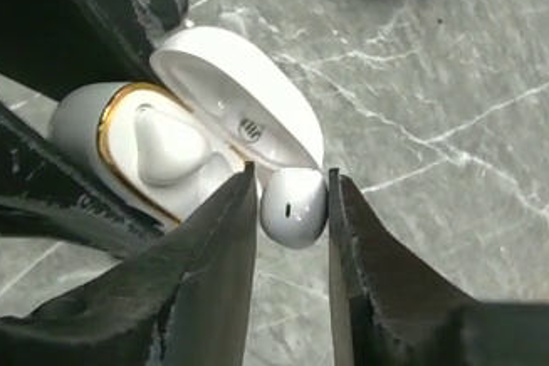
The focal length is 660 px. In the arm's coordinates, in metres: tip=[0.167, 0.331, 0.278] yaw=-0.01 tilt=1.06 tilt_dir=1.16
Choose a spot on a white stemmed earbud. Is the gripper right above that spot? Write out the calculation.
White stemmed earbud: at (296, 193)
Where the gripper would land: (287, 188)
Error right in the image: about -0.002 m
Error up in the image: about -0.001 m
Image right, in the arm's axes = (cos(yaw), sin(yaw)) = (cos(-0.01), sin(-0.01)) = (1.000, -0.010)
Image up, in the arm's axes = (-sin(yaw), cos(yaw)) = (0.010, 1.000)
Move = error right * image right + error up * image up = -0.002 * (1.000, -0.010) + (-0.001) * (0.010, 1.000) = (-0.002, -0.001) m
Target = tip + move = (0.167, 0.331) + (-0.002, -0.001) = (0.165, 0.330) m
Distance to move = sqrt((-0.002)^2 + (-0.001)^2) = 0.002 m
Lined up (within 0.02 m)? 0.002 < 0.02, so yes
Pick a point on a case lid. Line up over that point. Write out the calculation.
Case lid: at (229, 84)
Where the gripper would land: (287, 188)
Error right in the image: about -0.014 m
Error up in the image: about 0.023 m
Image right, in the arm's axes = (cos(yaw), sin(yaw)) = (cos(-0.01), sin(-0.01)) = (1.000, -0.010)
Image up, in the arm's axes = (-sin(yaw), cos(yaw)) = (0.010, 1.000)
Move = error right * image right + error up * image up = -0.014 * (1.000, -0.010) + 0.023 * (0.010, 1.000) = (-0.014, 0.023) m
Target = tip + move = (0.167, 0.331) + (-0.014, 0.023) = (0.153, 0.354) m
Distance to move = sqrt((-0.014)^2 + 0.023^2) = 0.027 m
Lined up already (within 0.02 m)? 0.027 >= 0.02, so no
